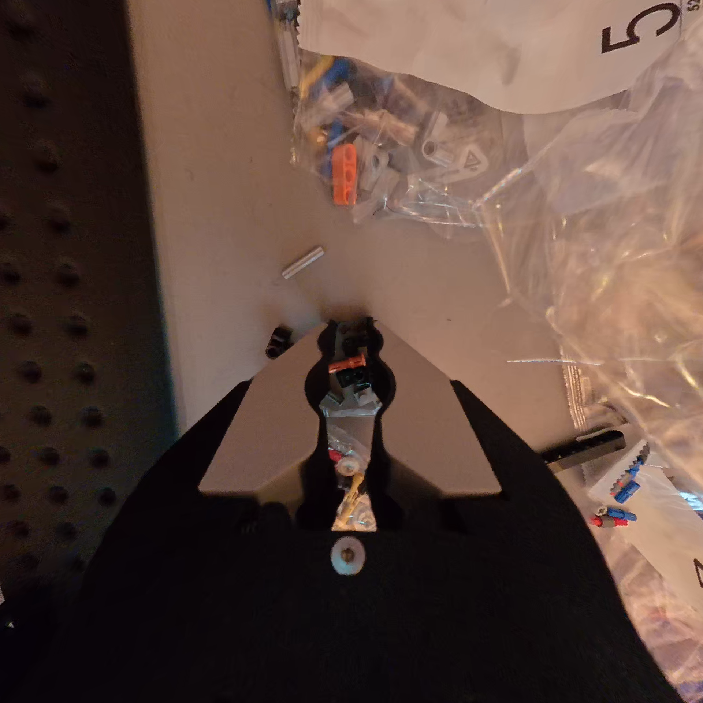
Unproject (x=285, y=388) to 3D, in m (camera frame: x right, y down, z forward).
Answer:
(-0.020, 0.011, 0.091)

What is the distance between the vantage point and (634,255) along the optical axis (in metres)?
0.145

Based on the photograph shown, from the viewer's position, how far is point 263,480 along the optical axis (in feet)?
0.212

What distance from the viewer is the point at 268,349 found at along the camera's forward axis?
150 millimetres

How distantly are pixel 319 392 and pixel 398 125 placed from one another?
115 millimetres

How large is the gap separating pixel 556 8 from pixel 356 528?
0.253 m

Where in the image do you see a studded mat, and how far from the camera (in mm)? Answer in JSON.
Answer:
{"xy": [57, 266], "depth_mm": 124}

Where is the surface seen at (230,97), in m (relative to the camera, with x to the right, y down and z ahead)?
(-0.053, -0.111, 0.129)

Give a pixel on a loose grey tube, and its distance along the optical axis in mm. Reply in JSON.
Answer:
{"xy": [302, 262], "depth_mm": 144}

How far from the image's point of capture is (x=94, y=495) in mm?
148

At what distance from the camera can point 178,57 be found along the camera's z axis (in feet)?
0.410

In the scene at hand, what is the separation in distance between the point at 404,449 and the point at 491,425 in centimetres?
2.6

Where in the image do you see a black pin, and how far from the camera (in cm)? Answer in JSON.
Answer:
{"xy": [279, 337], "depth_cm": 15.0}

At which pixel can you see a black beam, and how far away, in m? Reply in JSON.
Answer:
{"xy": [586, 449], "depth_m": 0.170}

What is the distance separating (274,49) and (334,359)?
0.457 feet

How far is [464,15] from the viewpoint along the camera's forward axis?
10.5cm

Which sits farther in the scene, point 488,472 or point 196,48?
point 196,48

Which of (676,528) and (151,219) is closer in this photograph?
(151,219)

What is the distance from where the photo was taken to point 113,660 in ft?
0.127

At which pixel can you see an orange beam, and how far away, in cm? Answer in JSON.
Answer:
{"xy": [344, 175], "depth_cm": 12.9}

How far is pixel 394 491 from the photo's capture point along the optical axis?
7.3 cm

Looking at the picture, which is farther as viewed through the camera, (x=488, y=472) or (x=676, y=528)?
(x=676, y=528)
